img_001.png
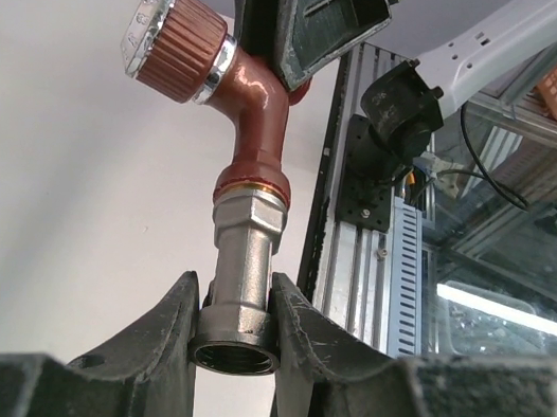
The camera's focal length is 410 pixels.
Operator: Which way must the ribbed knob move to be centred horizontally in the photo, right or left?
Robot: right
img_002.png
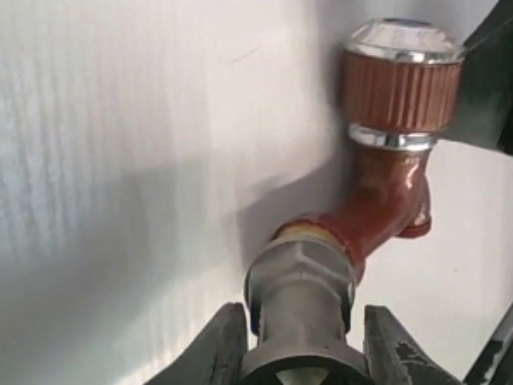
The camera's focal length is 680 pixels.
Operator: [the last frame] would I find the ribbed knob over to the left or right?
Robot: right
